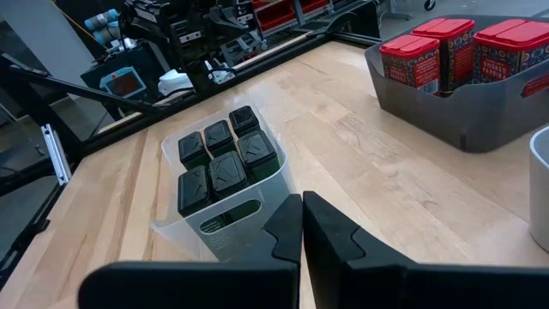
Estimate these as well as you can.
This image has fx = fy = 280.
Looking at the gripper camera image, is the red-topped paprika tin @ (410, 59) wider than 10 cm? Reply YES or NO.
NO
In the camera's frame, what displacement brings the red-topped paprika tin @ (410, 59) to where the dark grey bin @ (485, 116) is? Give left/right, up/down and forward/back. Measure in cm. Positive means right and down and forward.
(3.5, 7.6, -7.0)
